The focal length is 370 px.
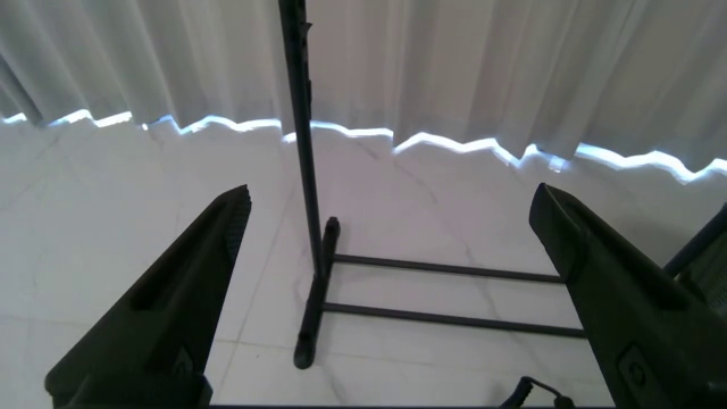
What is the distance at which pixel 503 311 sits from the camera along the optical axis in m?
0.865

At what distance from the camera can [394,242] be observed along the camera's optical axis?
101.1 cm

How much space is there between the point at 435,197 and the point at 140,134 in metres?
1.076

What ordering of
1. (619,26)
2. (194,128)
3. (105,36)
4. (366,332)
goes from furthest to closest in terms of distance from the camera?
(194,128)
(105,36)
(619,26)
(366,332)

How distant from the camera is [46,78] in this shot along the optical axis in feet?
4.144

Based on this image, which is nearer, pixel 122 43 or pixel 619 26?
pixel 619 26

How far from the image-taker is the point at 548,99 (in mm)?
1173

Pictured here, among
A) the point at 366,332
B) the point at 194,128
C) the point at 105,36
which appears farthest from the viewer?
the point at 194,128

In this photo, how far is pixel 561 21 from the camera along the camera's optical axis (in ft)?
3.331

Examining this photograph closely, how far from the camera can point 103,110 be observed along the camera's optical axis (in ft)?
4.402

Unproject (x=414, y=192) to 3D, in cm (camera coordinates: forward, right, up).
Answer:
(115.9, 16.5, 4.5)

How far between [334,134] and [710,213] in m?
1.237

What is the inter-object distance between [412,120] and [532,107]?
38.4 centimetres

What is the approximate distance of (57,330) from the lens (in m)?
0.808

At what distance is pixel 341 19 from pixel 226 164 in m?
0.589

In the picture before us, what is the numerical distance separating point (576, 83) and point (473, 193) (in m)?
0.462

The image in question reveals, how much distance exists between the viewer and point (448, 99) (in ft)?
4.066

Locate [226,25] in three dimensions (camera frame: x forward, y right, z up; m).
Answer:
(1.139, -0.423, 0.568)

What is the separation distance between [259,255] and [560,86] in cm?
104.0

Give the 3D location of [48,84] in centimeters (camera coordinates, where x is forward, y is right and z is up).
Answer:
(127.8, -110.3, 43.1)

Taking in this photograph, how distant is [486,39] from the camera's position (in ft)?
3.540

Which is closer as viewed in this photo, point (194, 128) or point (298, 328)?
point (298, 328)
